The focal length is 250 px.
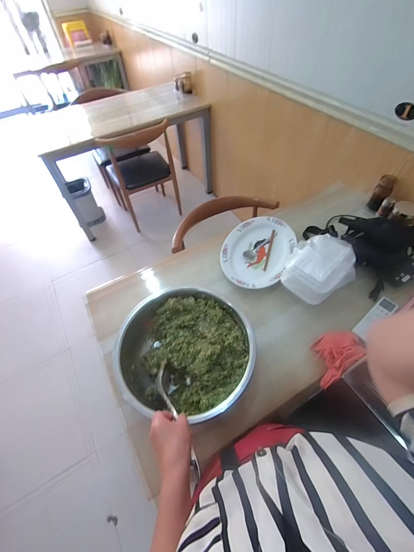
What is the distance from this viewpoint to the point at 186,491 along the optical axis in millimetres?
395

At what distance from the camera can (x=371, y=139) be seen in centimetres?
104.7

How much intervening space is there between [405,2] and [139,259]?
6.243ft

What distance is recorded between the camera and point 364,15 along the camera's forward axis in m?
0.915

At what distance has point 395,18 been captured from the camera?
825mm

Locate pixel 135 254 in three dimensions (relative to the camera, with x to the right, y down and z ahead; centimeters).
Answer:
(-59.4, -18.2, 208.9)

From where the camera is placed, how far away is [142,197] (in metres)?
2.629

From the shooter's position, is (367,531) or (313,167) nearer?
(367,531)

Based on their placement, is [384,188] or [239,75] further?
[239,75]

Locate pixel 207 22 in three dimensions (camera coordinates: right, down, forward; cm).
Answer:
(0.1, -157.4, 156.1)

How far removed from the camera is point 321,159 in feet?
4.358

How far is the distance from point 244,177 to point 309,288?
147.2cm

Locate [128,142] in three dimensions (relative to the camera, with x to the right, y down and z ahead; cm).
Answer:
(-58.3, -99.2, 187.2)

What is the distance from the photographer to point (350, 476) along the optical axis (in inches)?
9.49

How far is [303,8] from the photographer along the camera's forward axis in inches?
41.97

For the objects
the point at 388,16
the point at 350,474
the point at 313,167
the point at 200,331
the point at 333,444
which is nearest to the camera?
the point at 350,474

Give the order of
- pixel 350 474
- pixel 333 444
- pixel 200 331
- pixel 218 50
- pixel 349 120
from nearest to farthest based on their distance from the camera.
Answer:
pixel 350 474
pixel 333 444
pixel 200 331
pixel 349 120
pixel 218 50

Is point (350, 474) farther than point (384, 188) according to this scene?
No

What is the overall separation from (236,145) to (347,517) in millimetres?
2018

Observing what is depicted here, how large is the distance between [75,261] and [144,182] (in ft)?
3.541

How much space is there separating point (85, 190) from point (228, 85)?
4.533ft

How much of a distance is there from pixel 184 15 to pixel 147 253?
169.9 cm

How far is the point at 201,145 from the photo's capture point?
7.409ft
